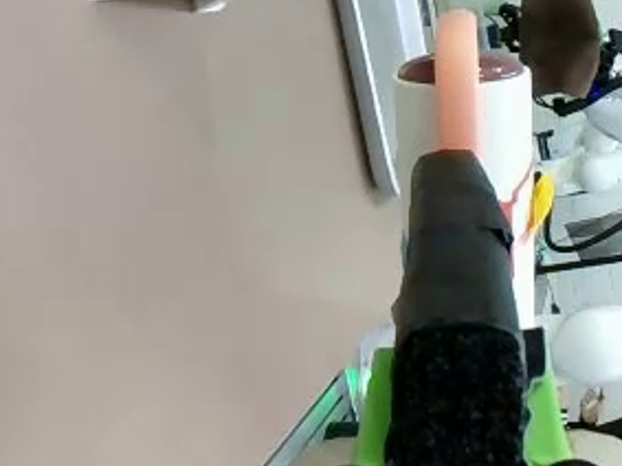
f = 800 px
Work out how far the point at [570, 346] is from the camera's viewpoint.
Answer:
approx. 1.073 m
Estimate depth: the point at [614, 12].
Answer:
approx. 3.873 m
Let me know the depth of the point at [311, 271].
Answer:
approx. 0.710 m
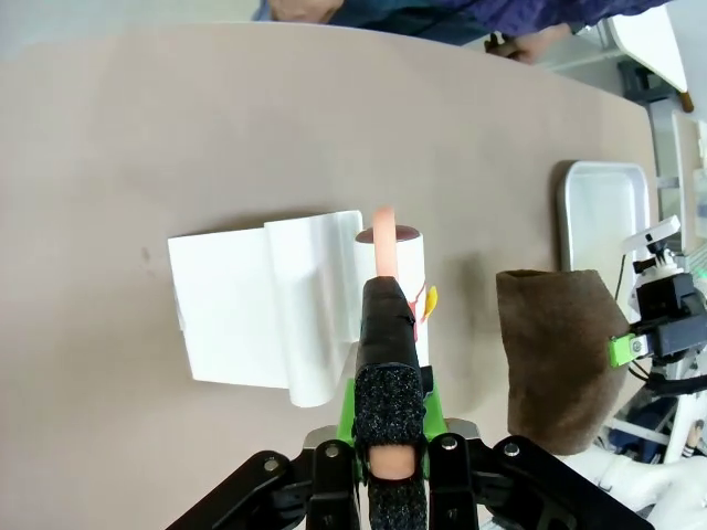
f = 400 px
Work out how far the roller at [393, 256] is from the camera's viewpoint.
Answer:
approx. 0.182 m
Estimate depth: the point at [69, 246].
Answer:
approx. 0.223 m
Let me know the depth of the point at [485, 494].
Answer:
approx. 0.095 m
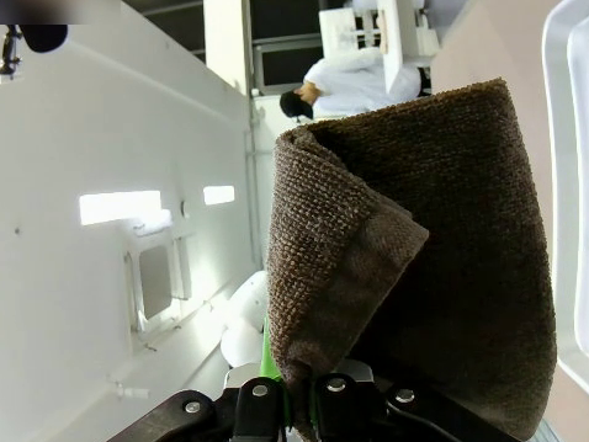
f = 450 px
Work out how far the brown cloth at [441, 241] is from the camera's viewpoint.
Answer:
approx. 0.116 m
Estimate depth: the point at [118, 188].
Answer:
approx. 2.891 m
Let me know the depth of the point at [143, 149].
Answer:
approx. 3.260 m
